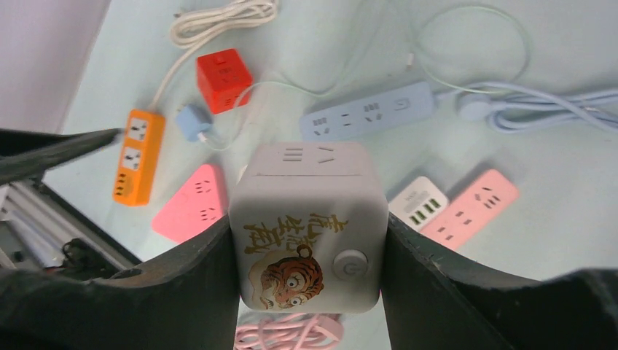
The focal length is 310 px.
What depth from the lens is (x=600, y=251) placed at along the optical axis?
35.2 centimetres

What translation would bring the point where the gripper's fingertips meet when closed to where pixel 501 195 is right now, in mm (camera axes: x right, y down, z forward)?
(218, 5, 208)

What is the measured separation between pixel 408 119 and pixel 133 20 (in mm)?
511

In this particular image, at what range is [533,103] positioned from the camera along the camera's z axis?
0.350 metres

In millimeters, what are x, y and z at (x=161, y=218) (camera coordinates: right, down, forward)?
(-231, 65, 482)

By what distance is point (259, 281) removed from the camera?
11.4 cm

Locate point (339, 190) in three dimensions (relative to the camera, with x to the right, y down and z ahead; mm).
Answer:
(10, 5, 104)

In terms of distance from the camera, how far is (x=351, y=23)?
0.435 metres

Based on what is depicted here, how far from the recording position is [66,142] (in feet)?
0.383

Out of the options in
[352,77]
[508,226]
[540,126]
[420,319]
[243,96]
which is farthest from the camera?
[243,96]

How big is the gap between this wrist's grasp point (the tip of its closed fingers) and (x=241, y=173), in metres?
0.353

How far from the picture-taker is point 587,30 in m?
0.354

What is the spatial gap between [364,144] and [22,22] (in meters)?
0.622

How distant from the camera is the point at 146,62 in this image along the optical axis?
543mm

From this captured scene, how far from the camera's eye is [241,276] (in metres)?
0.114

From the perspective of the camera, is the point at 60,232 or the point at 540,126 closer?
the point at 540,126

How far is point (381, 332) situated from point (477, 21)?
42.4cm

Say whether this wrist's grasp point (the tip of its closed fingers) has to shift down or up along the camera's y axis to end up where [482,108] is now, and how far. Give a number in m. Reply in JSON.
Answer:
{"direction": "up", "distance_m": 0.097}

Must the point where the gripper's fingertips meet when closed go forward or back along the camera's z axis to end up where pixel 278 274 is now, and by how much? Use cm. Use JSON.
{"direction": "back", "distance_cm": 3.7}

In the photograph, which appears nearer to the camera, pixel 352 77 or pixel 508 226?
pixel 508 226

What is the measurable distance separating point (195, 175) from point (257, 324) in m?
0.243

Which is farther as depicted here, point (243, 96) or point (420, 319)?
point (243, 96)

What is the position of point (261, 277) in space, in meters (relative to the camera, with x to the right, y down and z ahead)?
(-0.018, 0.037, 0.113)

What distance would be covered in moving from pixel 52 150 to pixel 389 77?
387 mm

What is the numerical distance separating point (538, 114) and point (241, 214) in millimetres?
382

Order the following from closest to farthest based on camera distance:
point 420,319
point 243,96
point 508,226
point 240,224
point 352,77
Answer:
1. point 420,319
2. point 240,224
3. point 508,226
4. point 352,77
5. point 243,96

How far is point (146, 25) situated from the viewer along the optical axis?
0.543 meters
